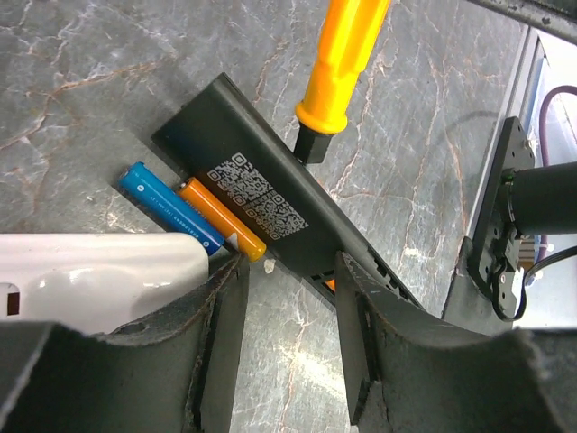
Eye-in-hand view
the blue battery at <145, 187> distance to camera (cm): 12
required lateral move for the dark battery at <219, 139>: left
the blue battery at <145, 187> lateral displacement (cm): left: 5
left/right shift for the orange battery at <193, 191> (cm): left: 4
